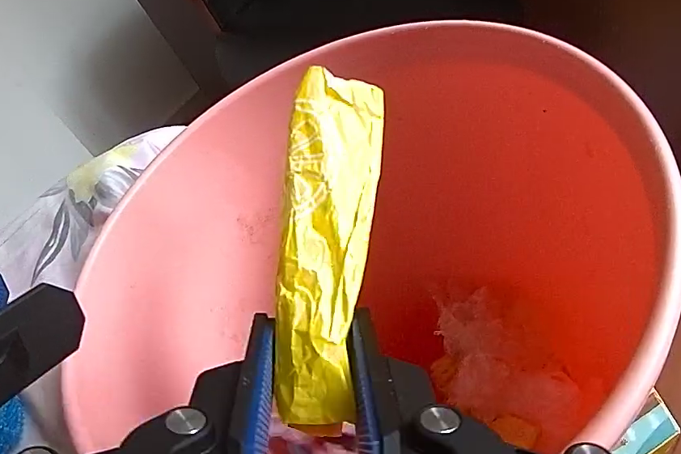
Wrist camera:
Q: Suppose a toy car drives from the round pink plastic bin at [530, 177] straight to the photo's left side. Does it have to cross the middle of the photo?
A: yes
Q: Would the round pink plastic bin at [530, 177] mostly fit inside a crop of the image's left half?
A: no
